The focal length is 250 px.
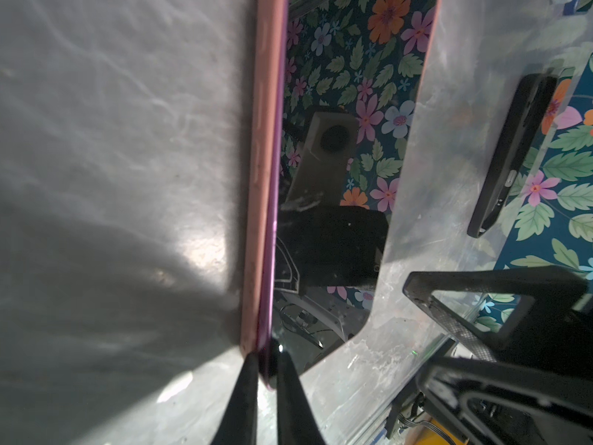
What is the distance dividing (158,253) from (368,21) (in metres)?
0.098

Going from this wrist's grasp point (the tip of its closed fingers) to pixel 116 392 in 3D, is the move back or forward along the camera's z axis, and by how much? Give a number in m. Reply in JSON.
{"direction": "back", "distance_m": 0.022}

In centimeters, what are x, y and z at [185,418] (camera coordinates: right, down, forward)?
(-4.5, 7.4, 9.5)

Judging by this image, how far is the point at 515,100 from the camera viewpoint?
24.6 cm

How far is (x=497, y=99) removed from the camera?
0.217 metres

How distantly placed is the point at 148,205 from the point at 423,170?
162 millimetres

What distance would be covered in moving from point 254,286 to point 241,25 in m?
0.072

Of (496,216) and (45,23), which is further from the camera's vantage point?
(496,216)

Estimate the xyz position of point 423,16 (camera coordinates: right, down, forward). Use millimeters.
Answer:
(40, -61, 84)

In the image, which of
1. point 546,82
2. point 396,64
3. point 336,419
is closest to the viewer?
point 396,64

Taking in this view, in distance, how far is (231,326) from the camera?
96mm

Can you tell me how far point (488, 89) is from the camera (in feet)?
0.644

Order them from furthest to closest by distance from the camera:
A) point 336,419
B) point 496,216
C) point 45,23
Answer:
point 496,216
point 336,419
point 45,23

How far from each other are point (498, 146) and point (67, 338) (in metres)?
0.337

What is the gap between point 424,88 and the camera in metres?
0.135

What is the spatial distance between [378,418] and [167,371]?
329 millimetres

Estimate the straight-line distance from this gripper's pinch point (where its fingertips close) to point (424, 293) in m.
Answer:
0.111

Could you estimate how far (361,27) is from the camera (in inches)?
3.48

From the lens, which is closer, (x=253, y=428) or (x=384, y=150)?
(x=253, y=428)

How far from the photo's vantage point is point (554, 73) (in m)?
0.263

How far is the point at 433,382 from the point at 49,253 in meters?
0.130

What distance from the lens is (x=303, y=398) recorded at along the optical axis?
70 millimetres

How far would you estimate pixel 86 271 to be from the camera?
55 millimetres

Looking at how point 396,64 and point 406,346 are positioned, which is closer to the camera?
point 396,64

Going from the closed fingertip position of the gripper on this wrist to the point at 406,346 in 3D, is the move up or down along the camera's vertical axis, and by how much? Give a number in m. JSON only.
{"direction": "down", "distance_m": 0.079}

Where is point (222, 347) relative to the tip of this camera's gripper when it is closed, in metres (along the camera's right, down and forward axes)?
(-0.018, -0.005, 0.003)

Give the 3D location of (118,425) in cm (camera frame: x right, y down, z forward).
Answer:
(-5.9, 6.3, 7.5)
